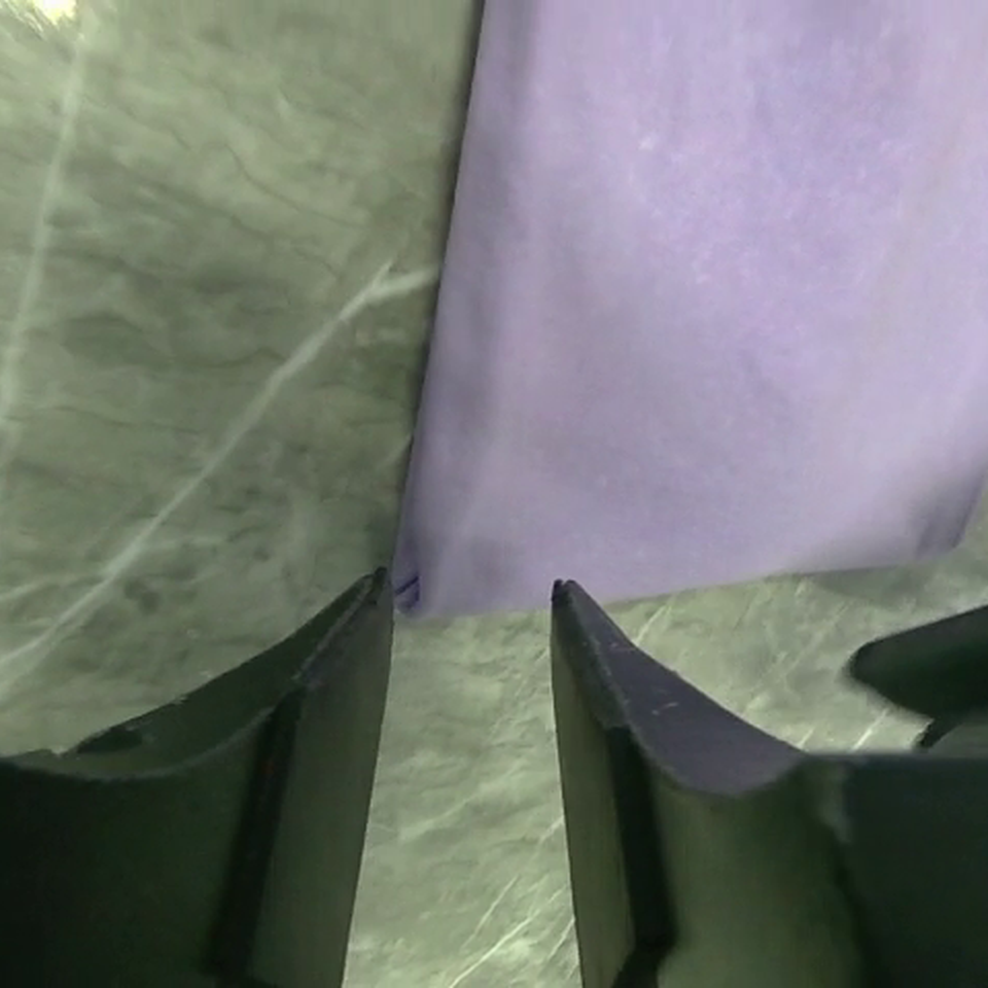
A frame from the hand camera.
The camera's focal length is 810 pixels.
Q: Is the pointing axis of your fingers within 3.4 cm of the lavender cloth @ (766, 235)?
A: nope
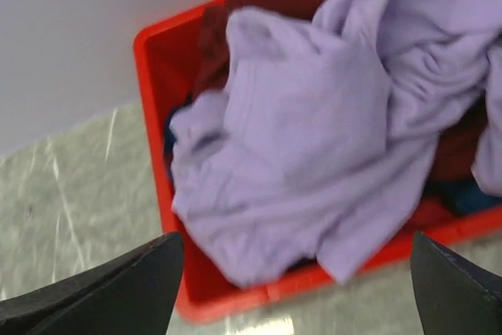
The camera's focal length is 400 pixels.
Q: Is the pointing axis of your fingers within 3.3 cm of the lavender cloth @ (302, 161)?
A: nope
